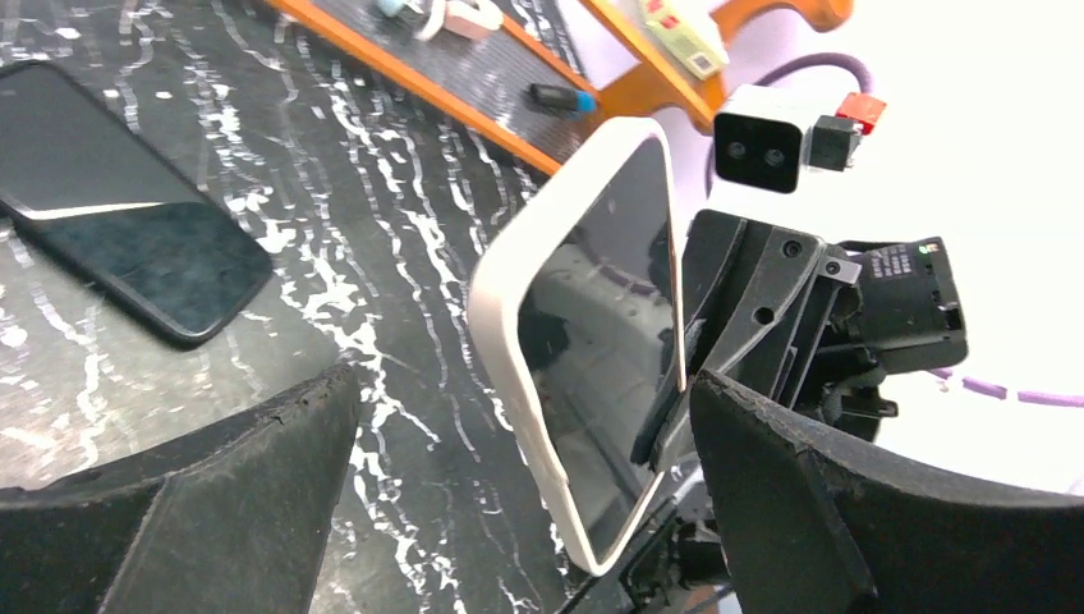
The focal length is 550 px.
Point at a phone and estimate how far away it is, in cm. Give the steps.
Position in the image: (100, 201)
Endpoints: (59, 260), (155, 151)
Apparent span = √((155 − 59)² + (260 − 151)²) = 145 px
True span ≈ 7.6 cm
Depth = focal length × true span / apparent span = 550 × 7.6 / 145 = 28.8 cm
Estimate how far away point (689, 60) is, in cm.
56.6
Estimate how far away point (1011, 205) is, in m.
0.557
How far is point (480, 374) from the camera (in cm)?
43.8
